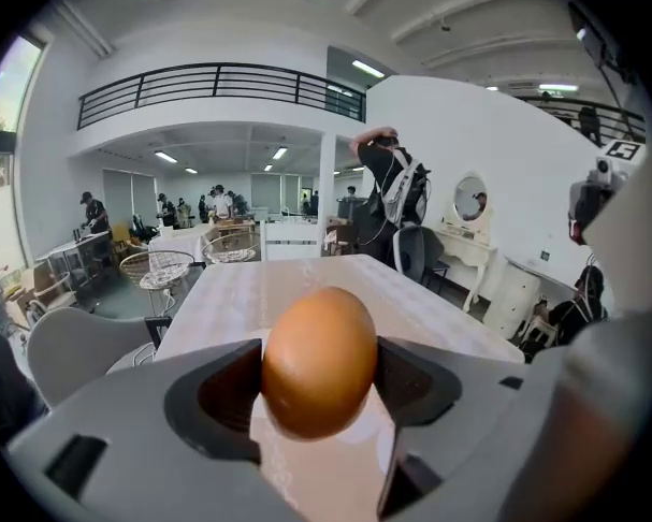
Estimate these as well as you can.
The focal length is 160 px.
Query: Point to the egg.
Result: 320,360
Query: Order the surface at 391,214 and the surface at 368,237 by distance to the camera: which is closest?
Result: the surface at 391,214
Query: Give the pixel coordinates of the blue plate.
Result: This image doesn't seem to have a blue plate in it.
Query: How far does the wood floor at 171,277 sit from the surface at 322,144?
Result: I don't see a wood floor.
